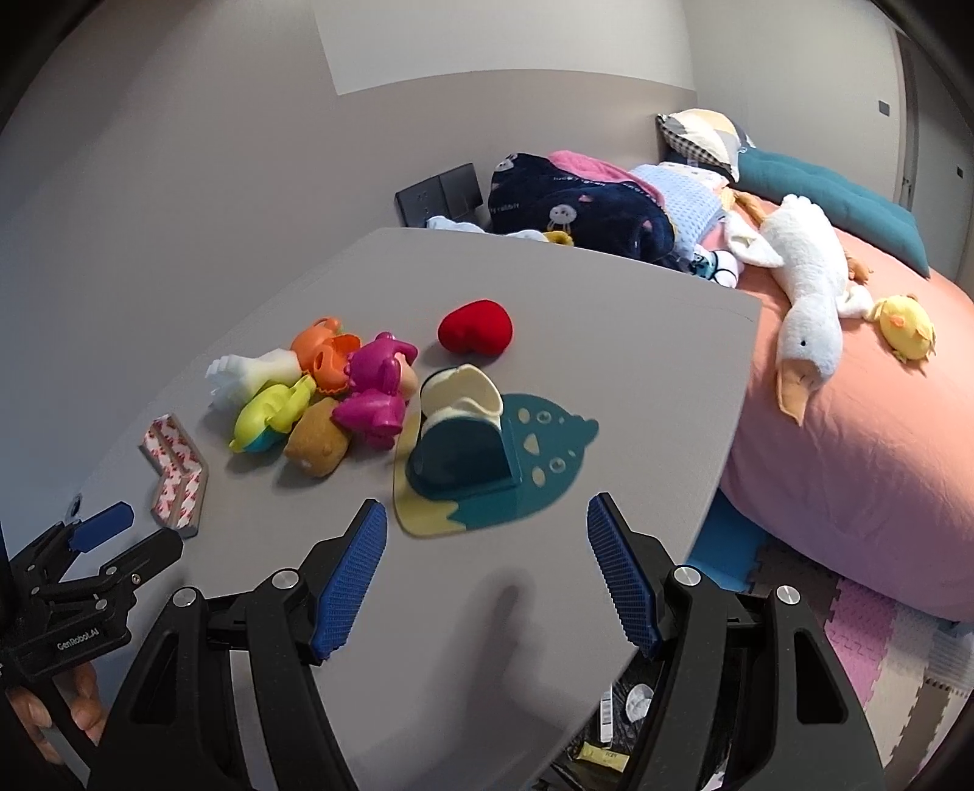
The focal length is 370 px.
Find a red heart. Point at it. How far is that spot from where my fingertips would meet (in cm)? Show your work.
Where the fingertips would meet: at (490, 512), depth ≈ 12.9 cm
Red heart: at (481, 328), depth ≈ 22.5 cm
Forward = object depth − fingertip depth = 22.5 − 12.9 = 9.6 cm
Right of the fingertips ≈ -0.5 cm
Down from the fingertips ≈ -8.6 cm
Straight-line distance = √(forward² + right² + down²) = √(9.6² + (-0.5)² + (-8.6)²) = 12.9 cm
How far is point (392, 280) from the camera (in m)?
0.347
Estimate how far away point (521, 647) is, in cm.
12.2
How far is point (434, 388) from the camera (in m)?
0.158
